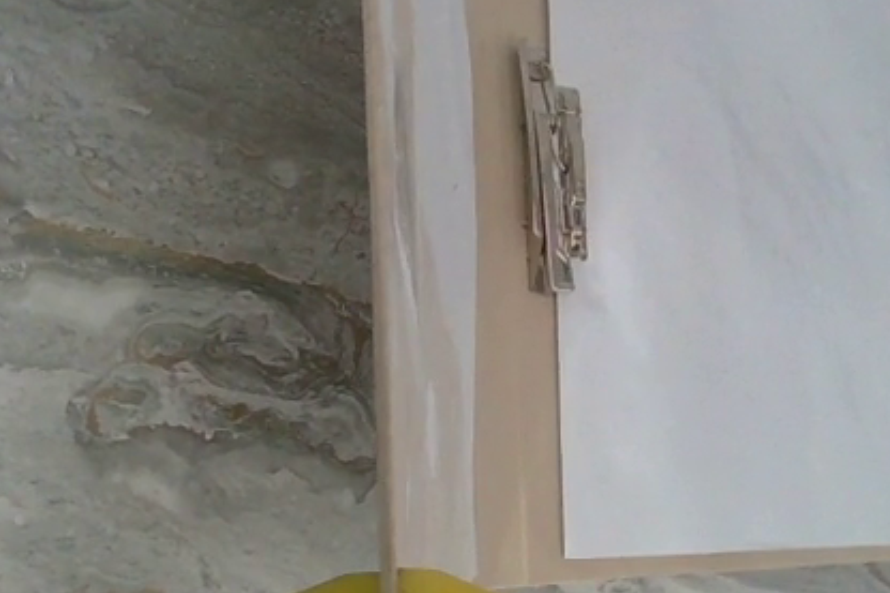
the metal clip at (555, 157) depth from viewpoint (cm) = 32.3
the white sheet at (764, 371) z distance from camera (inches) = 13.6
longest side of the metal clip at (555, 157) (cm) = 9.1
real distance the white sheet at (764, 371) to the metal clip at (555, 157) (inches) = 5.0
